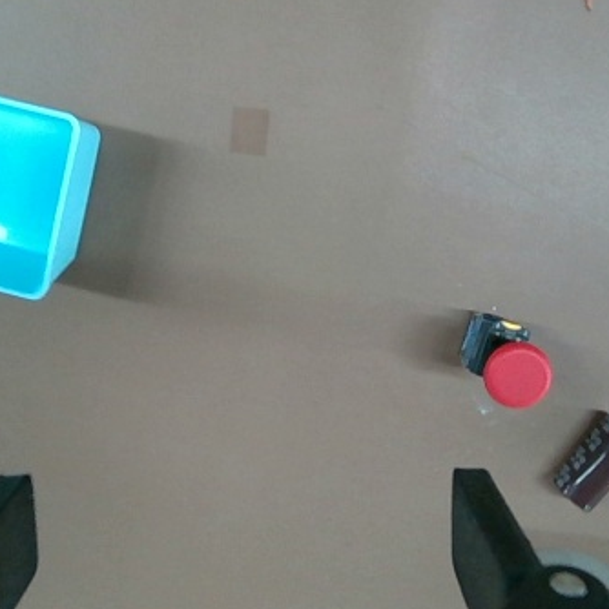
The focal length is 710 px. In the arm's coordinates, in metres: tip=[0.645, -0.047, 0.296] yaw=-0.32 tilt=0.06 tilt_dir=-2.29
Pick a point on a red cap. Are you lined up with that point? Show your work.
Red cap: pixel (518, 372)
Going straight down, the gripper lands at: (286, 251)
Error right in the image ~ 0.131 m
Error up in the image ~ -0.057 m
Image right, in the arm's axes = (cos(yaw), sin(yaw)) = (cos(-0.32), sin(-0.32)) = (0.949, -0.315)
Image up, in the arm's axes = (-sin(yaw), cos(yaw)) = (0.315, 0.949)
Move = error right * image right + error up * image up = 0.131 * (0.949, -0.315) + (-0.057) * (0.315, 0.949) = (0.106, -0.095) m
Target = tip + move = (0.645, -0.047) + (0.106, -0.095) = (0.751, -0.142) m
Length of the move = sqrt(0.106**2 + (-0.095)**2) = 0.142 m
Lined up (within 0.02 m)? 0.142 >= 0.02, so no
